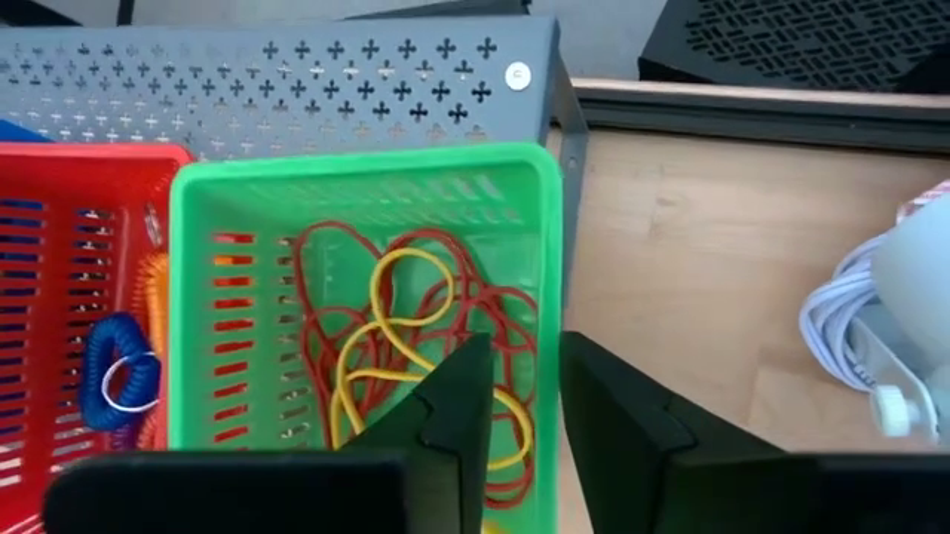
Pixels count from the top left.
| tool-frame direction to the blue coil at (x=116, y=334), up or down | Down |
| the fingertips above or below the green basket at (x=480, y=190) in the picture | Below |
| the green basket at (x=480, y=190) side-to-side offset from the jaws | 0.011 m to the left |
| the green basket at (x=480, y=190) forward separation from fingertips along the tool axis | 0.027 m |
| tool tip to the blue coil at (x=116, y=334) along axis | 0.097 m |
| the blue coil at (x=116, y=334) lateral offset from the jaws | 0.177 m to the left |
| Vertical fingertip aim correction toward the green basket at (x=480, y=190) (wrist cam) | Up |
